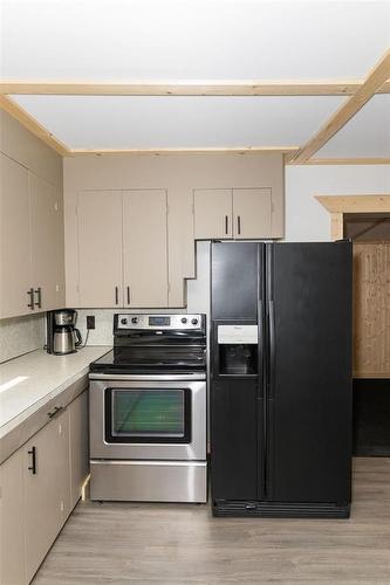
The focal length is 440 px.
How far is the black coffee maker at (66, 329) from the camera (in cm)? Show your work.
Endpoints: (64, 308), (64, 354)
Actual size: about 34.8 cm
Apparent size = 354 - 308 = 46 px
Depth = focal length * actual size / apparent size = 440 * 34.8 / 46 = 332.9 cm
